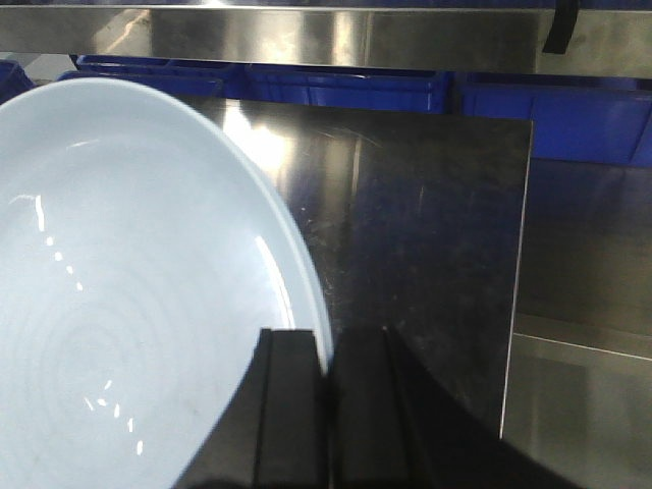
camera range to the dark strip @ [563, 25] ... 0.390 m
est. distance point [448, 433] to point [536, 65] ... 0.421 m
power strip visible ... No
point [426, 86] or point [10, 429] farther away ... Point [426, 86]
